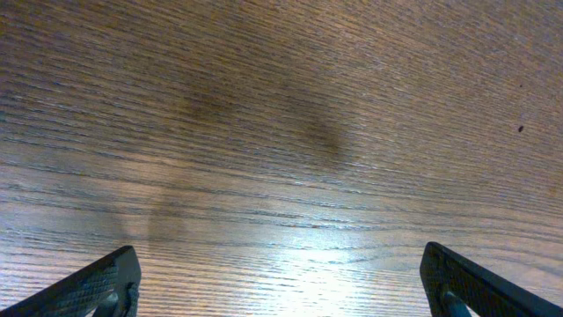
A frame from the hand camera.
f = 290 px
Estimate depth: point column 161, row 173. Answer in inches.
4 inches.
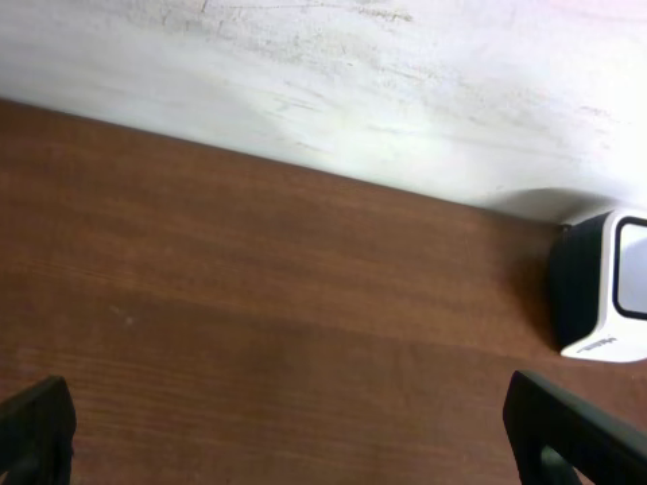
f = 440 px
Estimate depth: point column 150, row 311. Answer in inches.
13 inches.
